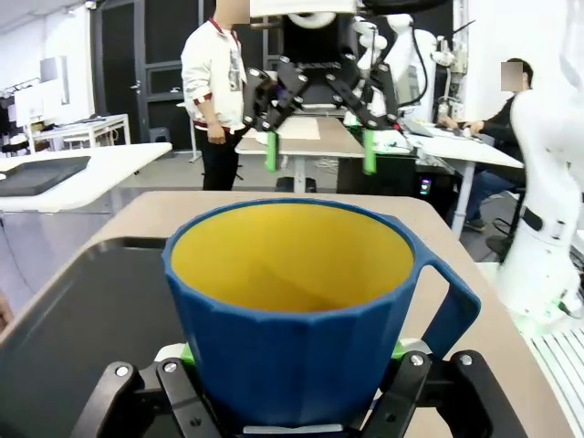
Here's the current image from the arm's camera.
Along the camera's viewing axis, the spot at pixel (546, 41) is 7.9ft out.
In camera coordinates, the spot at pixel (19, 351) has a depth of 0.8ft.
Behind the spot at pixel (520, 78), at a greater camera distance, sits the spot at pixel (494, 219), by 4.4ft.
